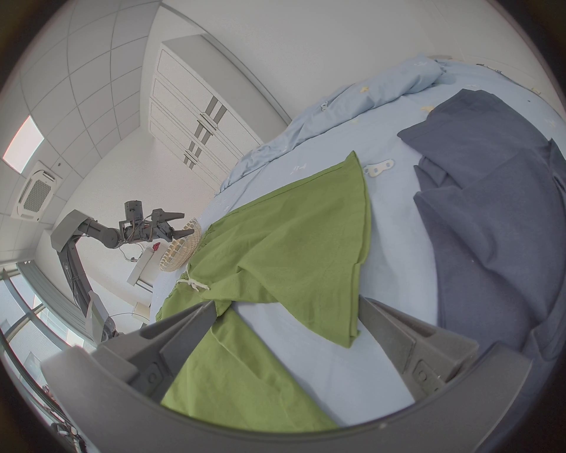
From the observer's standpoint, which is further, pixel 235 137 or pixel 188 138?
pixel 188 138

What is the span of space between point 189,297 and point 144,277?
337.8cm

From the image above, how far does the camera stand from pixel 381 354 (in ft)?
0.243

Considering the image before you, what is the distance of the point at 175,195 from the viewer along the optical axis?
92.48 inches

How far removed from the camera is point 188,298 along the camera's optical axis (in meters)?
0.285

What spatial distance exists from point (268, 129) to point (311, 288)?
61.79 inches

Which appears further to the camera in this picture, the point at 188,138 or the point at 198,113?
the point at 188,138

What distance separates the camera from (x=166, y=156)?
2065mm

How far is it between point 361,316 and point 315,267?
0.058 metres

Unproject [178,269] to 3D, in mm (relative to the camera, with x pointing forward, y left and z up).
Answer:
(556, 436, -177)

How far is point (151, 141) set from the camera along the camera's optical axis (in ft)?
6.408

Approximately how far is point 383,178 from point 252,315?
24.4 cm

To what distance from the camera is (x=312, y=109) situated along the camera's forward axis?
599 mm

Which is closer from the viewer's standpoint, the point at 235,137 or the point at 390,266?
the point at 390,266

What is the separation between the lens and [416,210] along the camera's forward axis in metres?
0.120

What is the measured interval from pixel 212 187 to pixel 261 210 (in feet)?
7.775

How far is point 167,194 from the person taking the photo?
7.625ft

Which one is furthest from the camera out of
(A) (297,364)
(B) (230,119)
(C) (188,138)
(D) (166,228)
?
(C) (188,138)

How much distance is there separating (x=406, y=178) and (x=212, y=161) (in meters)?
2.079

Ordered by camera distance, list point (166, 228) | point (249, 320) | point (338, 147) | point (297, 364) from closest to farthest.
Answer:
point (297, 364) → point (249, 320) → point (338, 147) → point (166, 228)

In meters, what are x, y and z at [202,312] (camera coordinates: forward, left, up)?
(0.074, 0.045, -0.049)

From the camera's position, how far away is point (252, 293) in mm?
180

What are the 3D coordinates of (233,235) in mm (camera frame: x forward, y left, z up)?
(298, 97, -18)
